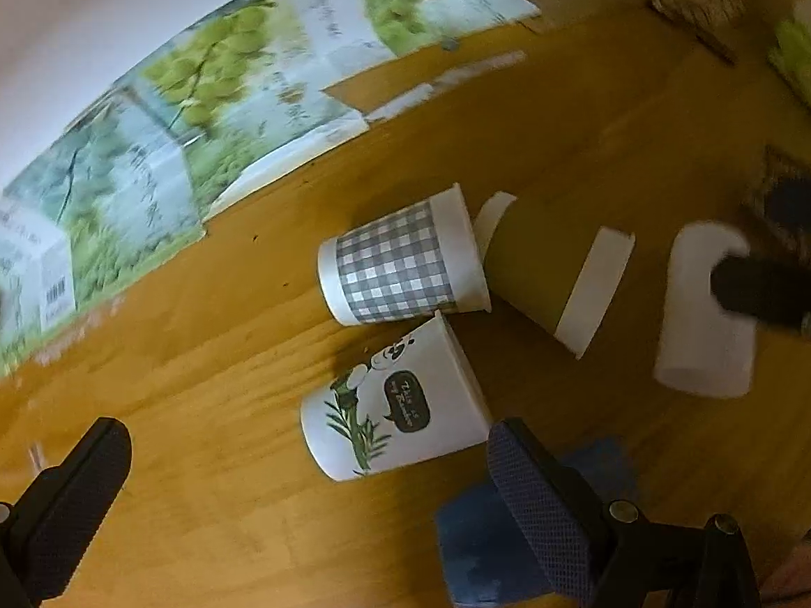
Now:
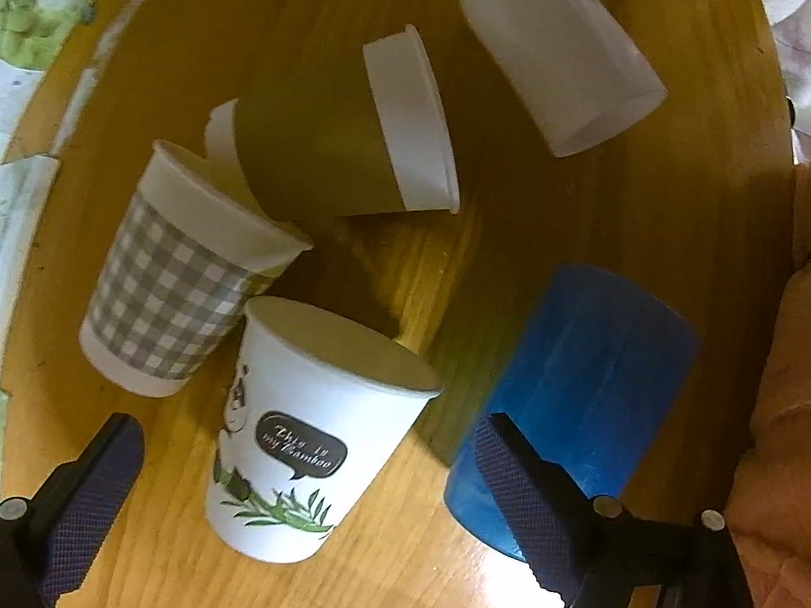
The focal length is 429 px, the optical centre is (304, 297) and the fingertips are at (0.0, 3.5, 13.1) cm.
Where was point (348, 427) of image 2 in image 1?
[441, 412]
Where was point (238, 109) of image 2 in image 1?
[512, 205]
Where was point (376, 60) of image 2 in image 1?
[602, 241]
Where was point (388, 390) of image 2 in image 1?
[477, 410]
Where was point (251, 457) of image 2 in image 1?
[372, 388]
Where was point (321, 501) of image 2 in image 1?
[383, 444]
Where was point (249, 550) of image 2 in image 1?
[311, 442]
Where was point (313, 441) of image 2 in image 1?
[416, 405]
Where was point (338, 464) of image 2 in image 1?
[416, 429]
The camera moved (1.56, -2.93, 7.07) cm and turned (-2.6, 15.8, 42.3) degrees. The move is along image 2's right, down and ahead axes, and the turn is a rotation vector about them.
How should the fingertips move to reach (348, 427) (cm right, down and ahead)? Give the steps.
In image 1: (441, 412)
Lens distortion: small
Corrected for the turn = (441, 412) rotated by (2.6, -15.8, -42.3) degrees = (359, 313)
Parallax in y = 313 - 427 = -114 px
Pixels from centre = 313 - 297 = 16 px
Depth = (focal length * move down - pixels from centre * move ahead) / parallax = (429 * (-2.93) - 16 * 7.07) / (-114) = (-1256.97 - 113.12) / (-114) = -1370.09 / (-114) = 12.0 cm
Right of the camera ≈ 1.3 cm
Down from the camera ≈ 3.8 cm
Offset = (right, down, depth) - fingertips = (1.3, 3.8, 12.0) - (0.0, 3.5, 13.1) = (1.3, 0.3, -1.1) cm
Between the fingers? yes
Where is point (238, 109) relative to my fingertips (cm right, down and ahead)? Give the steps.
In image 1: (512, 205)
Lens distortion: too large to triangulate
Depth ≈ 14.1 cm
Right of the camera ≈ -2.3 cm
Down from the camera ≈ -6.7 cm
Offset = (right, down, depth) - fingertips = (-2.3, -6.7, 14.1) - (0.0, 3.5, 13.1) = (-2.3, -10.2, 1.0) cm
Between the fingers? no
